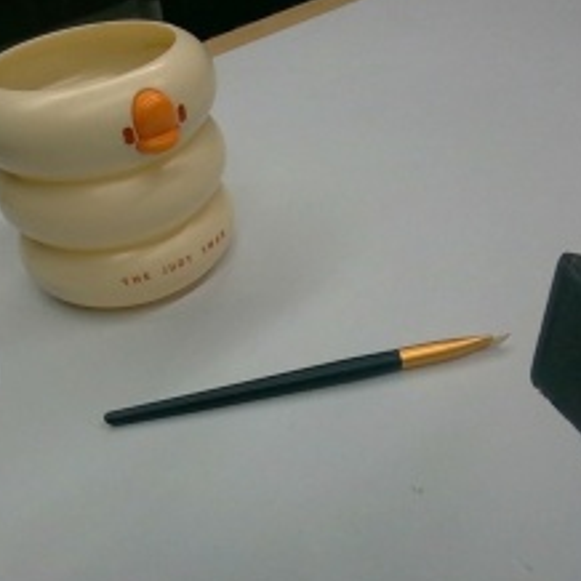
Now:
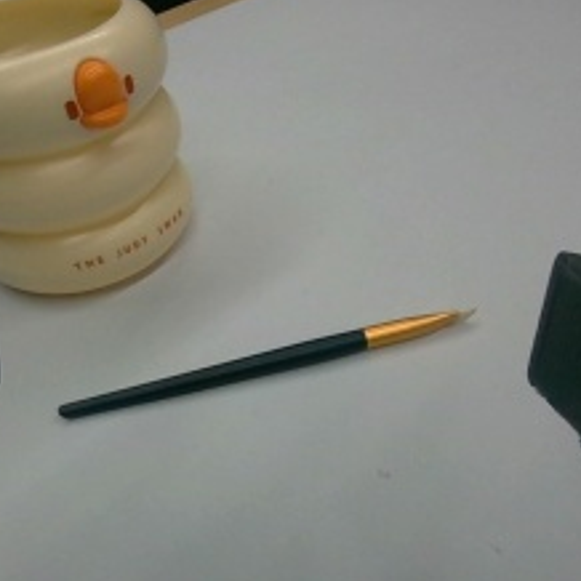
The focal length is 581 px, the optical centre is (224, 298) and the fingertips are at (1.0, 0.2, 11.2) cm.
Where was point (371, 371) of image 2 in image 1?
[404, 390]
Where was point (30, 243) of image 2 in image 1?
[81, 259]
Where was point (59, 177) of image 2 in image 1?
[112, 197]
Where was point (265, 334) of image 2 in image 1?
[302, 351]
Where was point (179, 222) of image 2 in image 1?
[222, 243]
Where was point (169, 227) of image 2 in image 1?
[212, 247]
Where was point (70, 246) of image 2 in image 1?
[119, 262]
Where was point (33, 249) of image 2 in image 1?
[83, 264]
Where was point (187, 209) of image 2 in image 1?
[229, 230]
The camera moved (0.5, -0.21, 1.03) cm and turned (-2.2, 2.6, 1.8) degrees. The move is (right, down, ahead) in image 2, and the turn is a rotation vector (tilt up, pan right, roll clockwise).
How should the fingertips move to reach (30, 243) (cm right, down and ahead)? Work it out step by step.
In image 1: (81, 259)
Lens distortion: small
Without the rotation = (81, 259) rotated by (2.2, -2.6, -1.8) degrees = (51, 241)
Shift in x = 51 − 30 = 21 px
Pixels from centre = 51 − 224 = -173 px
Depth = (focal length × move right − pixels from centre × move ahead) / shift = (581 × 0.5 − (-173) × 1.03) / 21 = (290.5 − (-178.19)) / 21 = 468.69 / 21 = 22.3 cm
Right of the camera = (x − centre x) × depth / focal length = (30 − 224) × 22.3 / 581 = -7.4 cm
Down from the camera = (y − centre y) × depth / focal length = (243 − 298) × 22.3 / 581 = -2.1 cm
From the fingertips = (right, down, depth) − fingertips = (-7.4, -2.1, 22.3) − (1.0, 0.2, 11.2) = (-8.4, -2.3, 11.1) cm
If I closed now, would that point be between the fingertips? no
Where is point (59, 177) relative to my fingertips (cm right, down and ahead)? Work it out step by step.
In image 1: (112, 197)
Lens distortion: small
Without the rotation = (112, 197) rotated by (2.2, -2.6, -1.8) degrees = (80, 177)
Shift in x = 80 − 59 = 21 px
Pixels from centre = 80 − 224 = -144 px
Depth = (focal length × move right − pixels from centre × move ahead) / shift = (581 × 0.5 − (-144) × 1.03) / 21 = (290.5 − (-148.32)) / 21 = 438.82 / 21 = 20.9 cm
Right of the camera = (x − centre x) × depth / focal length = (59 − 224) × 20.9 / 581 = -5.9 cm
Down from the camera = (y − centre y) × depth / focal length = (177 − 298) × 20.9 / 581 = -4.4 cm
From the fingertips = (right, down, depth) − fingertips = (-5.9, -4.4, 20.9) − (1.0, 0.2, 11.2) = (-6.9, -4.6, 9.7) cm
If I closed now, would that point be between the fingertips? no
